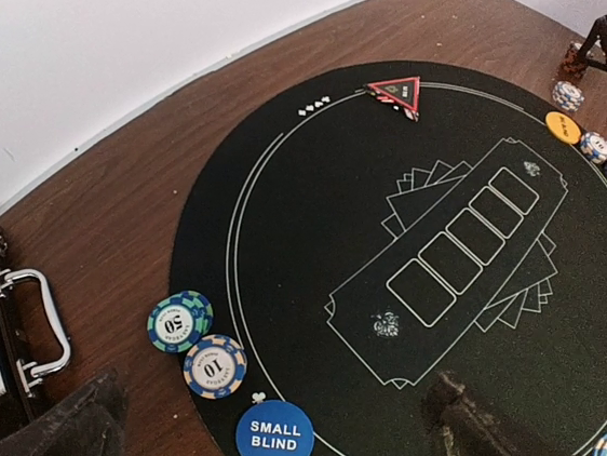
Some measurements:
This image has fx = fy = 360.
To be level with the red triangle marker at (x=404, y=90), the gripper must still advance 31.1 cm.
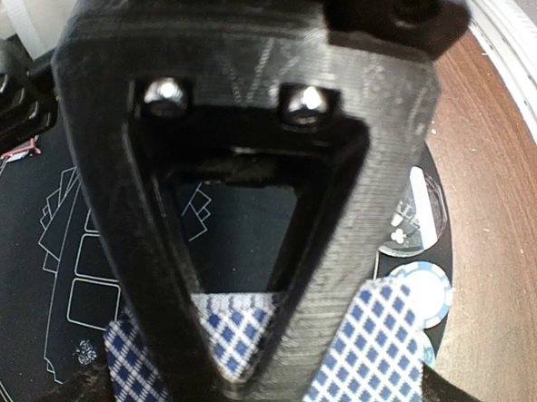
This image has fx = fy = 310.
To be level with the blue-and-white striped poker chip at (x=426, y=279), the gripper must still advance 5.8 cm.
